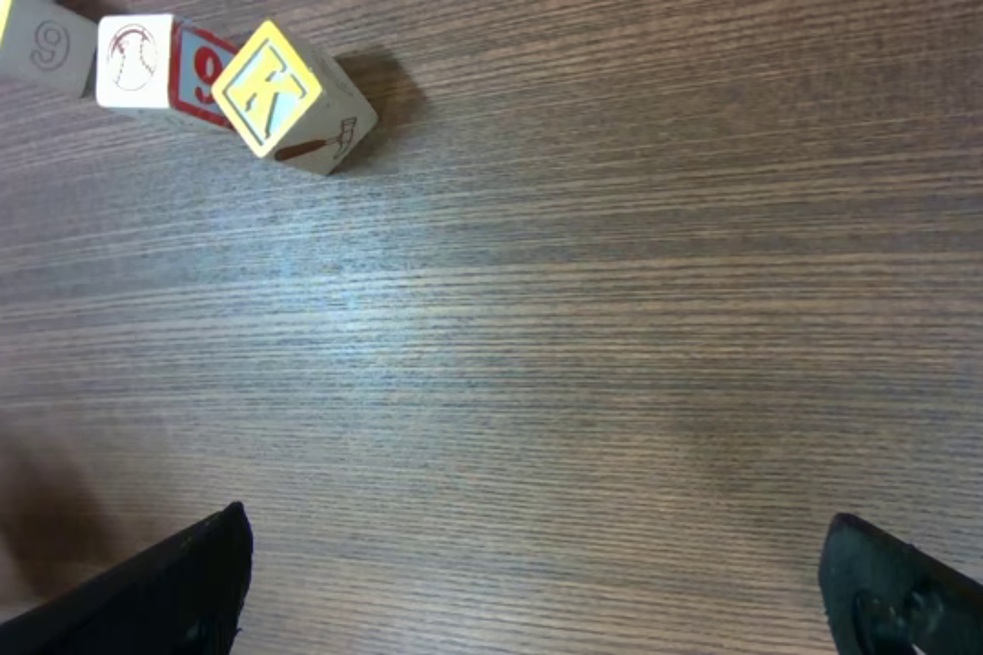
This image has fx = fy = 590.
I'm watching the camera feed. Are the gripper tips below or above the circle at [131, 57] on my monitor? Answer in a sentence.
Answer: In the photo, the gripper tips are below the circle at [131, 57].
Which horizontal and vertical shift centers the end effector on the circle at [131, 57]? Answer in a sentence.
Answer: 13.0 cm left and 7.2 cm up should do it.
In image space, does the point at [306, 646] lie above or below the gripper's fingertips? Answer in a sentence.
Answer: In the shot, the point at [306, 646] is below the gripper's fingertips.
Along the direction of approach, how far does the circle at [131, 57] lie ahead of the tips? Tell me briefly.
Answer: Roughly 13.3 cm.
